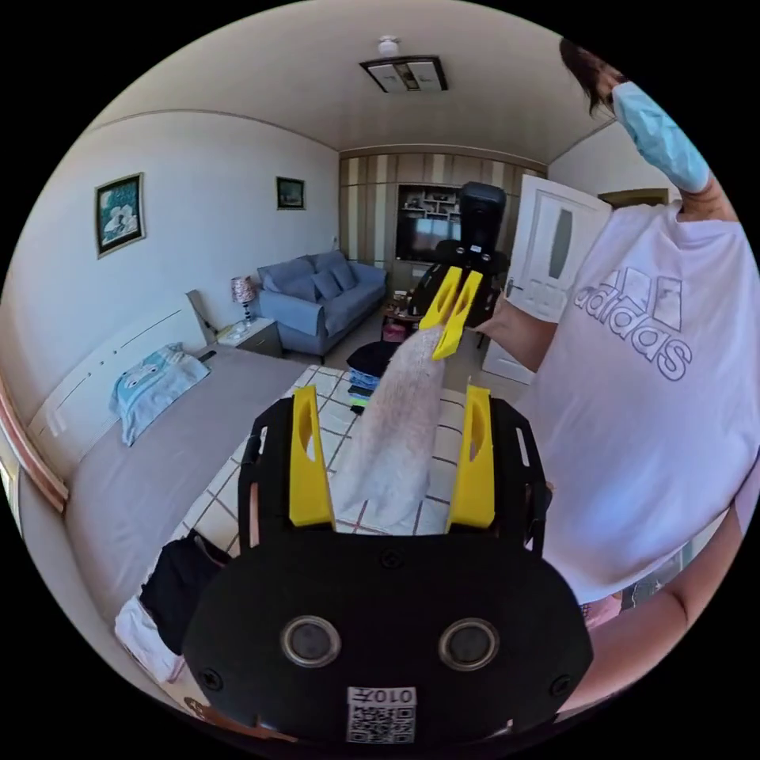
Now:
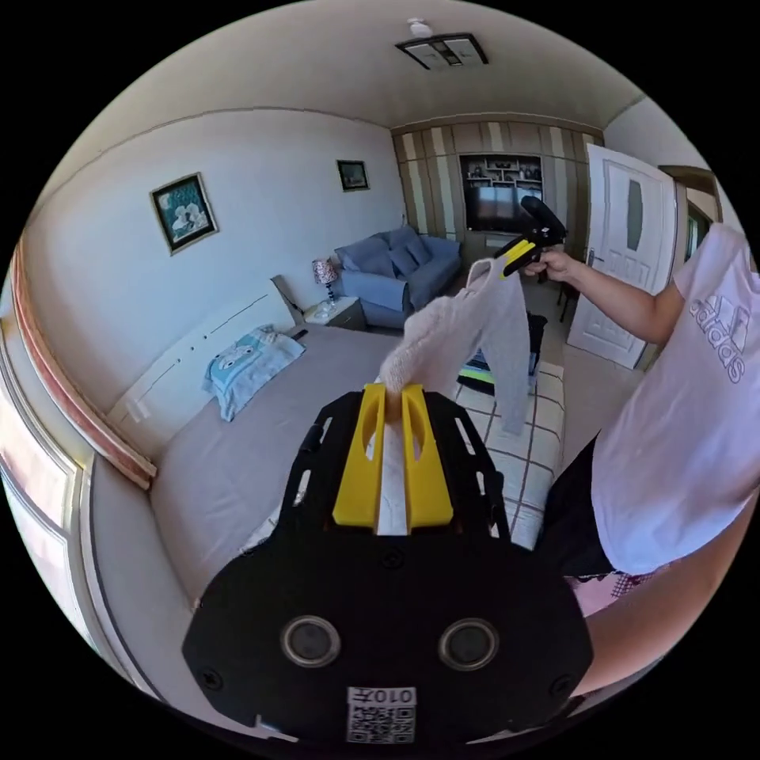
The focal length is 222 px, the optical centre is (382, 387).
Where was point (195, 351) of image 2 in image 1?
[104, 365]
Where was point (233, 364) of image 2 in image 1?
[136, 384]
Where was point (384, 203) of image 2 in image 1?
[317, 225]
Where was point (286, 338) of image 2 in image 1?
[193, 359]
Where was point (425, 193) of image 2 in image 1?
[360, 220]
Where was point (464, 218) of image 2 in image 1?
[393, 247]
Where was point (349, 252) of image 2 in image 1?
[272, 272]
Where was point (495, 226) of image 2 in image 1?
[424, 257]
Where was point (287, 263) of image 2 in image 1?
[207, 278]
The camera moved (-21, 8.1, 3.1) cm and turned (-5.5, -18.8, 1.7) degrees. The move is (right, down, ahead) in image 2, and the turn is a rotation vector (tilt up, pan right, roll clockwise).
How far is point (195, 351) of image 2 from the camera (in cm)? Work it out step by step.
In image 1: (104, 365)
Lens distortion: too large to triangulate
Depth ≈ 152.4 cm
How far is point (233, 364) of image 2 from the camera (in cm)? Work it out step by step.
In image 1: (136, 384)
Lens distortion: too large to triangulate
Depth ≈ 155.3 cm
